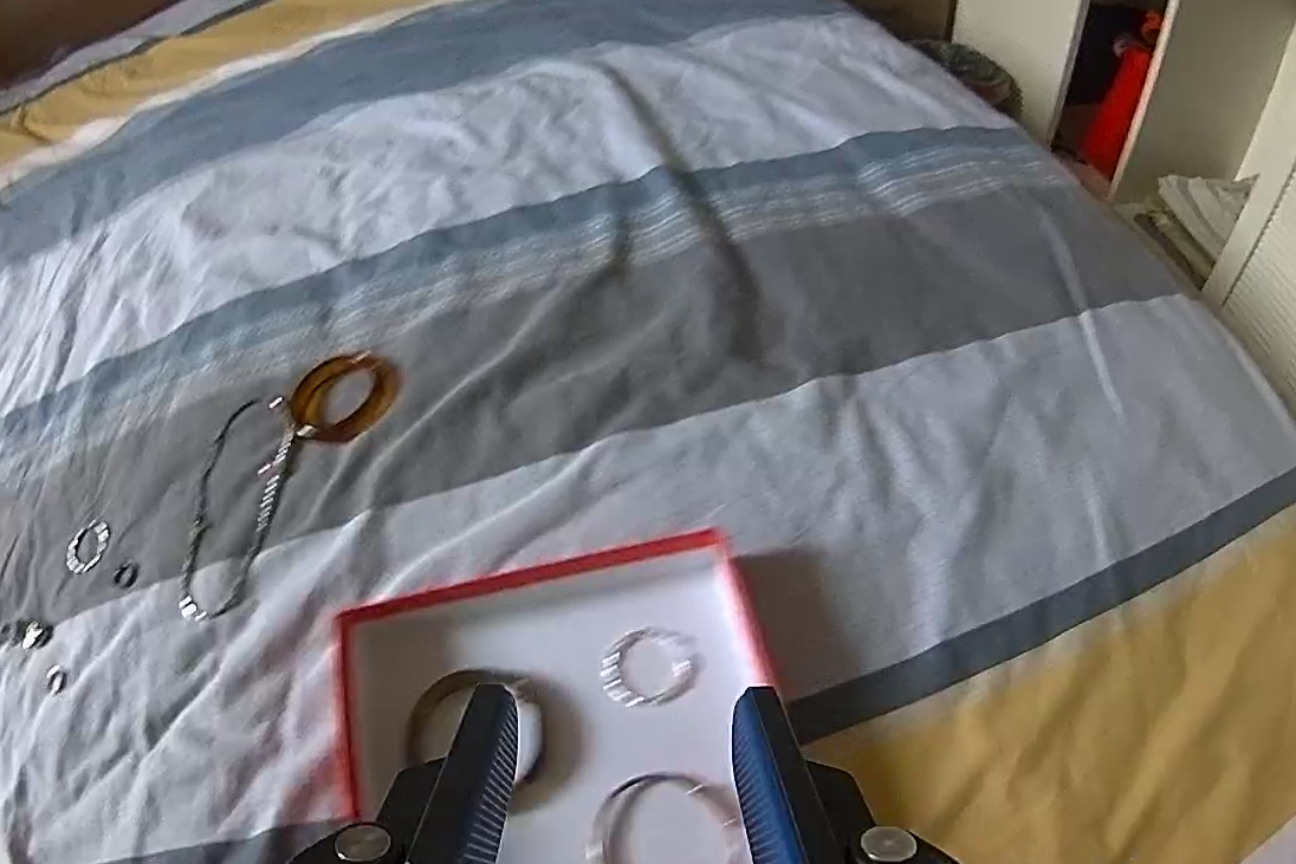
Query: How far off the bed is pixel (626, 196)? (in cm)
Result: 0.0 cm.
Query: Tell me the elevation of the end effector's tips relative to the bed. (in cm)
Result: 22.2 cm.
